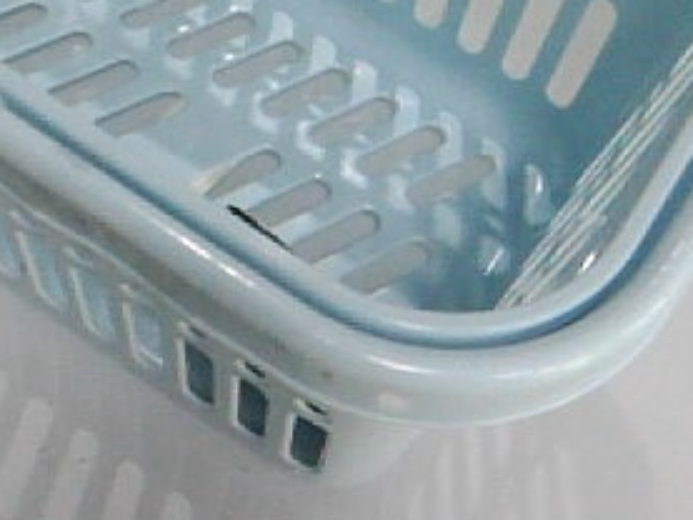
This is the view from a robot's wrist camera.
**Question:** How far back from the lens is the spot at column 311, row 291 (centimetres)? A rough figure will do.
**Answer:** 23 centimetres

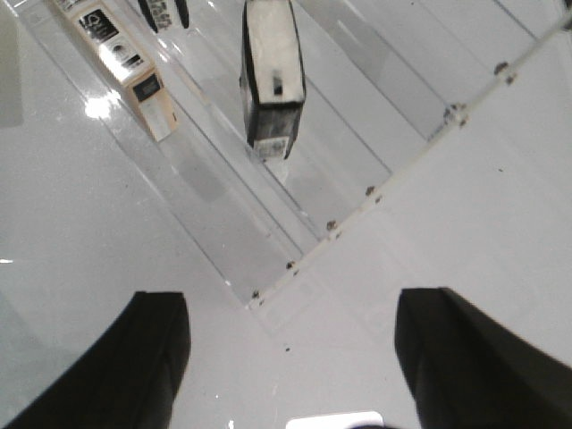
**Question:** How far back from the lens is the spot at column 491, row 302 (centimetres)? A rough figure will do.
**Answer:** 33 centimetres

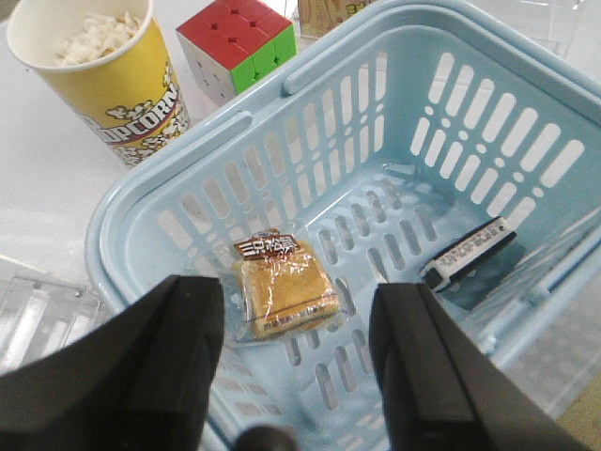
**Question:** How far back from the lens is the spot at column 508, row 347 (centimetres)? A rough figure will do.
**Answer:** 23 centimetres

